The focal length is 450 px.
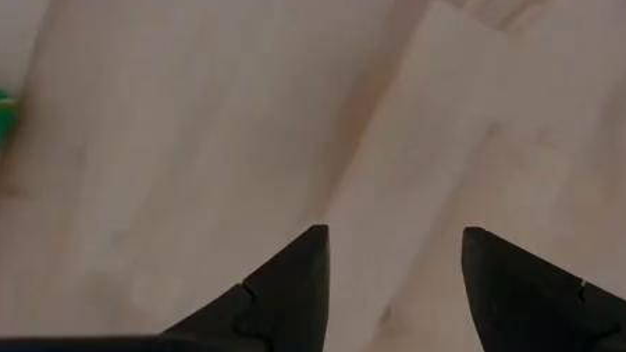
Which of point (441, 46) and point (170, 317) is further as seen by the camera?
point (170, 317)

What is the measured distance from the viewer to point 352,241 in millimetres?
210

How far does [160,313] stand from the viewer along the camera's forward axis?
8.68 inches

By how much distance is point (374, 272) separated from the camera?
21.2 cm

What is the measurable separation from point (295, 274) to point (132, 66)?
0.15 metres

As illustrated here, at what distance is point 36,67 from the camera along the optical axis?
0.651ft

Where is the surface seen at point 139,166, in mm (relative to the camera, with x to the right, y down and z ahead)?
(-75, -4, 206)

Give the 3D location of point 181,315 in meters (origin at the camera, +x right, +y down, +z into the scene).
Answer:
(-0.062, 0.066, 0.220)

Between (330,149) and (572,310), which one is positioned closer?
(572,310)

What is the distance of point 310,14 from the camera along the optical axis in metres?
0.19

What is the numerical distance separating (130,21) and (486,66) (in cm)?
15.2

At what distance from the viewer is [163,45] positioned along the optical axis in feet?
0.64

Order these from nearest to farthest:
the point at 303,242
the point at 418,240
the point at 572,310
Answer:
the point at 572,310 → the point at 303,242 → the point at 418,240

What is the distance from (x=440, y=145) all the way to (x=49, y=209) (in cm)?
17.7

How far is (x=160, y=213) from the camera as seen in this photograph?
0.21 m

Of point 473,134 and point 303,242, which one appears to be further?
point 473,134

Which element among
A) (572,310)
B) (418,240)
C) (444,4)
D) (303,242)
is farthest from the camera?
(418,240)

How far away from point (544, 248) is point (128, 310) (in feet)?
0.66

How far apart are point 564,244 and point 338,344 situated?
0.394ft

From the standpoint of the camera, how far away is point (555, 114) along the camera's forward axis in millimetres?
194

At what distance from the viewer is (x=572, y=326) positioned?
60 mm

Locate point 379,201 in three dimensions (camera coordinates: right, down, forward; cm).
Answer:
(3.1, 1.1, 20.5)

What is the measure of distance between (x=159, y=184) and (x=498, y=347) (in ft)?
0.54
